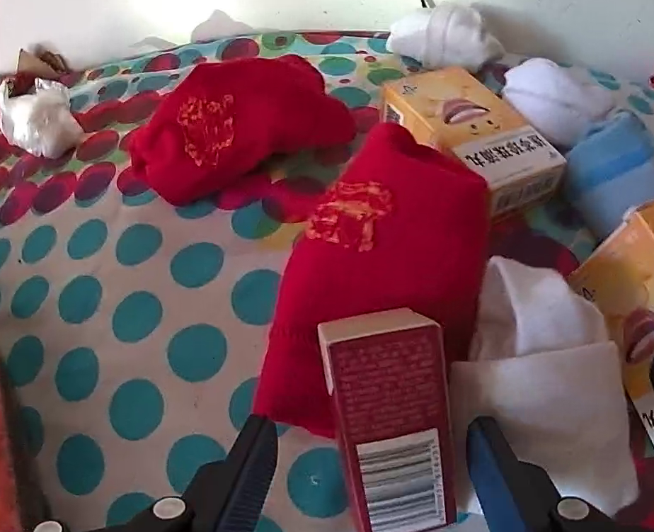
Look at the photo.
closer: the point at (x=599, y=285) or the point at (x=532, y=91) = the point at (x=599, y=285)
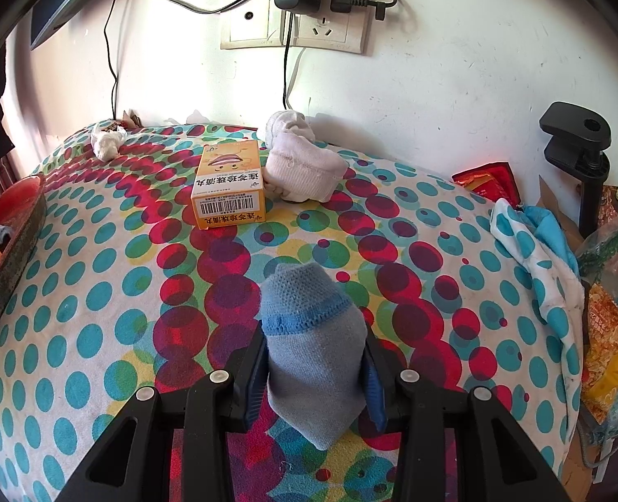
closer: the point at (x=452, y=82) or the point at (x=229, y=412) = the point at (x=229, y=412)
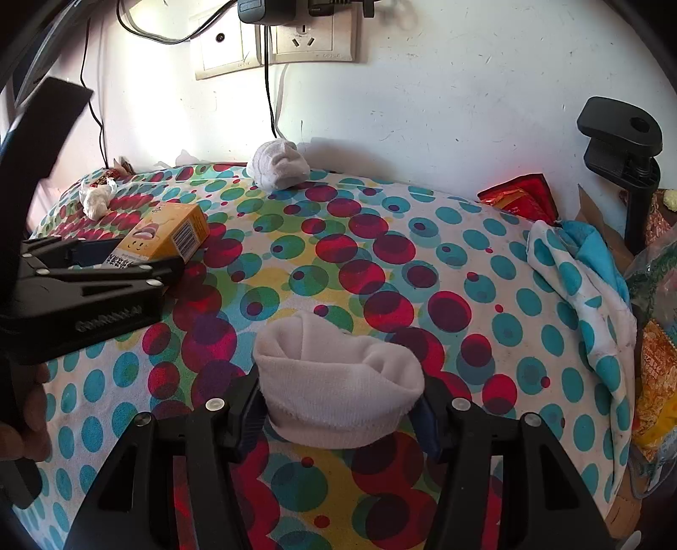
closer: the point at (x=259, y=177) or the point at (x=292, y=477) = the point at (x=292, y=477)
